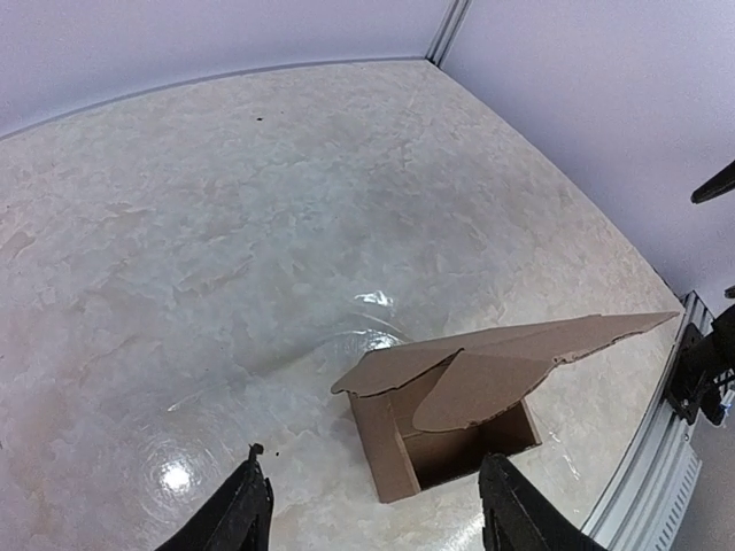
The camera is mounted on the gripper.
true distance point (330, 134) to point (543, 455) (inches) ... 17.5
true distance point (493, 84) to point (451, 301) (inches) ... 23.4
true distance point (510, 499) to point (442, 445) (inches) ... 9.9
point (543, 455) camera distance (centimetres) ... 32.4
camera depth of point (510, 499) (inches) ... 2.8
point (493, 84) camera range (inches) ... 30.2
